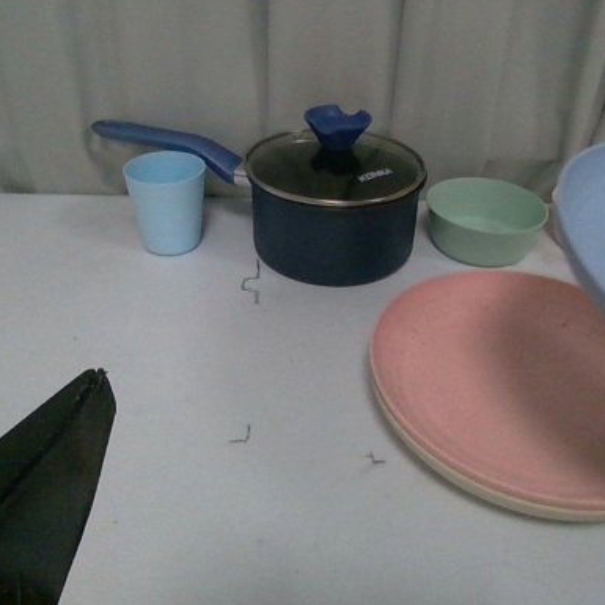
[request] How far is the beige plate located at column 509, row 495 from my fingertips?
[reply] 301 mm
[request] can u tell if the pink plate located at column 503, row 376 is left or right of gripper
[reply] right
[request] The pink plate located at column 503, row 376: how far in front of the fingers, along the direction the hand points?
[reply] 272 mm
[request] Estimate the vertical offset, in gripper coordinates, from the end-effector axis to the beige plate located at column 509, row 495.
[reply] 232 mm down
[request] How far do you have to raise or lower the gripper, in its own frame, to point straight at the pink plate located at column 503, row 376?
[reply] 245 mm down
